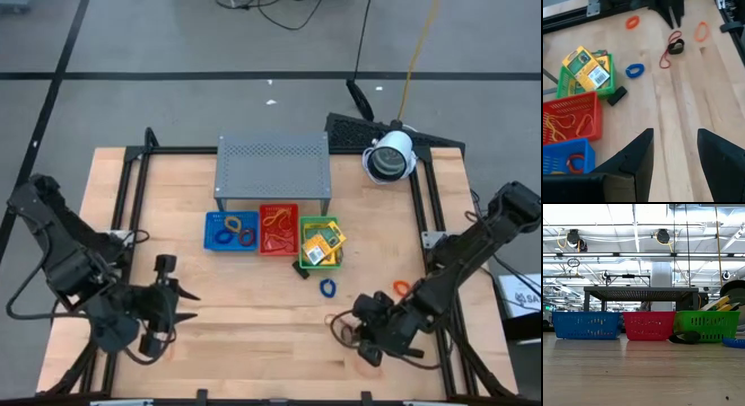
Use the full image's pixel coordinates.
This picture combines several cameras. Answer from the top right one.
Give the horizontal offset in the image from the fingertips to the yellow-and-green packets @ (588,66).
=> Left: 0.192 m
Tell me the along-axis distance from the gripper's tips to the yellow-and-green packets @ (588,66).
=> 0.363 m
